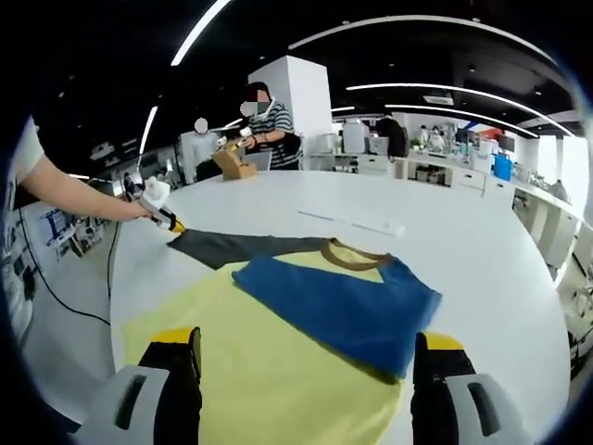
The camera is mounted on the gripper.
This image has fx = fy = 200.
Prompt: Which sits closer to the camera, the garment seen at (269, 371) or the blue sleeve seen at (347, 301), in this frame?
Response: The garment is nearer.

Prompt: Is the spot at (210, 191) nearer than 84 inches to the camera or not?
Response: yes

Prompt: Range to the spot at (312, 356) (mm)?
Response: The spot at (312, 356) sits about 187 millimeters away.

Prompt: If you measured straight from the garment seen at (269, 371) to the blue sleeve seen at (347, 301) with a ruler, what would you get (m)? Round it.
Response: Roughly 0.13 meters.

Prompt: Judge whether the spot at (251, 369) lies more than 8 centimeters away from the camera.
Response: yes

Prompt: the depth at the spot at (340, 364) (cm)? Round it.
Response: I'd say 17 centimeters.

